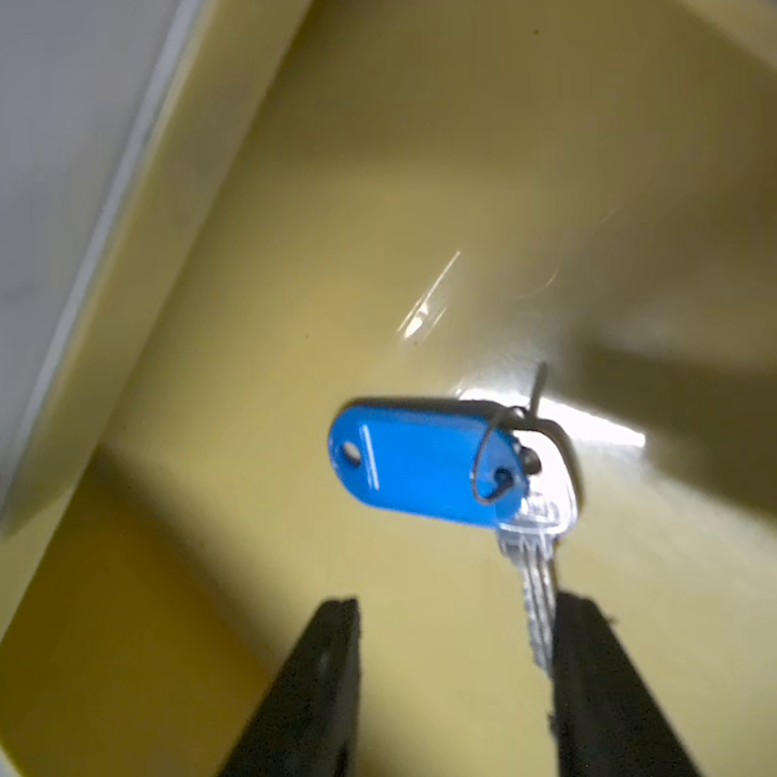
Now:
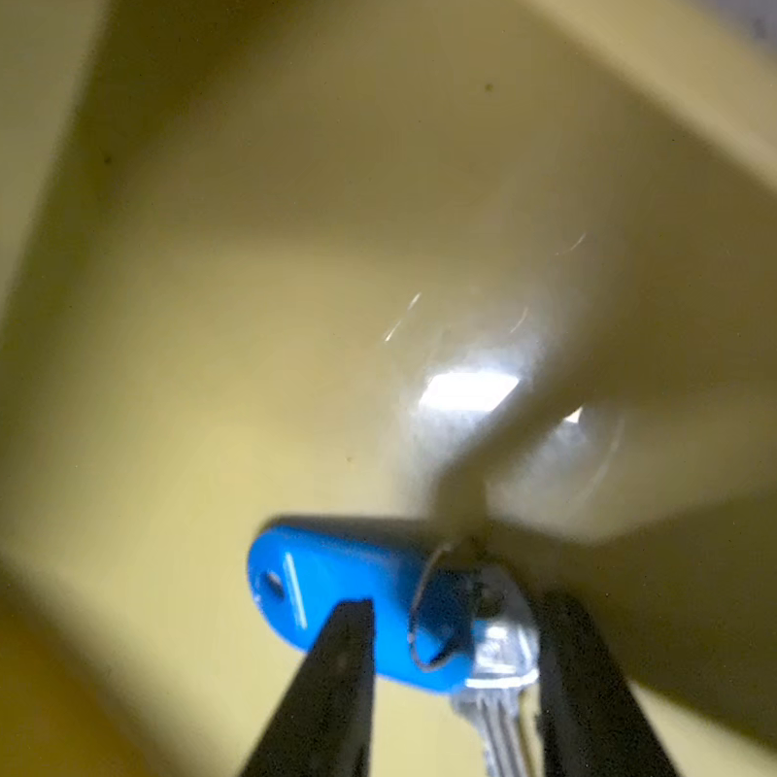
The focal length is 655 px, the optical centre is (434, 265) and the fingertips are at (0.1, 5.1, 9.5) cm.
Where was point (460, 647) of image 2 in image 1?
[511, 489]
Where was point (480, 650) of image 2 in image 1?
[523, 502]
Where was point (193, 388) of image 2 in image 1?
[289, 294]
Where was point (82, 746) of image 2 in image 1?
[176, 604]
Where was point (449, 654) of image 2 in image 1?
[502, 492]
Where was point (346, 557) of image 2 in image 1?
[415, 425]
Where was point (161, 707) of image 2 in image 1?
[243, 574]
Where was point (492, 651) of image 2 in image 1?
[533, 504]
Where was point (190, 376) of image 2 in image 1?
[287, 283]
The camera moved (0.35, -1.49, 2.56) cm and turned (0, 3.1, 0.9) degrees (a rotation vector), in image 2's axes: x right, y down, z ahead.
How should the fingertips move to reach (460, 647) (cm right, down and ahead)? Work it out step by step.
Match in image 1: (511, 489)
Lens distortion: small
Corrected for the turn = (511, 489) rotated by (0, -3.1, -0.9) degrees = (479, 487)
Shift in y = 487 - 647 = -160 px
Pixels from centre = 487 - 265 = 222 px
Depth = (focal length * move down - pixels from centre * move ahead) / shift = (655 * (-1.49) - 222 * 2.56) / (-160) = (-975.95 - 568.32) / (-160) = -1544.27 / (-160) = 9.7 cm
Right of the camera ~ 0.4 cm
Down from the camera ~ 5.3 cm
Offset = (right, down, depth) - fingertips = (0.4, 5.3, 9.7) - (0.1, 5.1, 9.5) = (0.3, 0.2, 0.2) cm
If I closed now, would that point be between the fingertips? yes
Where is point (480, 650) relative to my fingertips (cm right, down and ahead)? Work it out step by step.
Match in image 1: (523, 502)
Lens distortion: small
Corrected for the turn = (523, 502) rotated by (0, -3.1, -0.9) degrees = (491, 499)
Shift in y = 499 - 650 = -151 px
Pixels from centre = 499 - 265 = 234 px
Depth = (focal length * move down - pixels from centre * move ahead) / shift = (655 * (-1.49) - 234 * 2.56) / (-151) = (-975.95 - 599.04) / (-151) = -1574.99 / (-151) = 10.4 cm
Right of the camera ~ 0.7 cm
Down from the camera ~ 5.7 cm
Offset = (right, down, depth) - fingertips = (0.7, 5.7, 10.4) - (0.1, 5.1, 9.5) = (0.6, 0.6, 0.9) cm
If I closed now, would that point be between the fingertips? maybe
